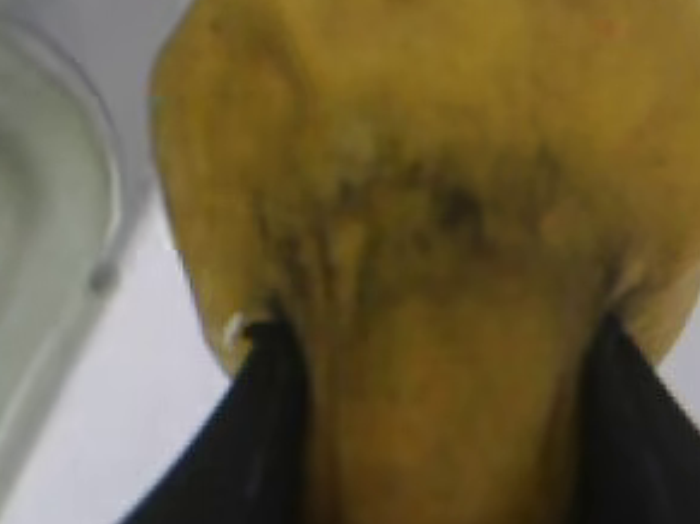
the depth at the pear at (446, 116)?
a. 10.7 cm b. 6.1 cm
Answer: a
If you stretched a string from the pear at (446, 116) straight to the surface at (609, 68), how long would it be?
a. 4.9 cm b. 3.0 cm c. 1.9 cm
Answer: c
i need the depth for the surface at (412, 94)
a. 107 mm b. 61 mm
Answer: a
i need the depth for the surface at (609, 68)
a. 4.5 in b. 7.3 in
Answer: a
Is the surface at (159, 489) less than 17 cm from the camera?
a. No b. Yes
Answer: b
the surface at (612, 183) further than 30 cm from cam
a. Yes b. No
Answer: b
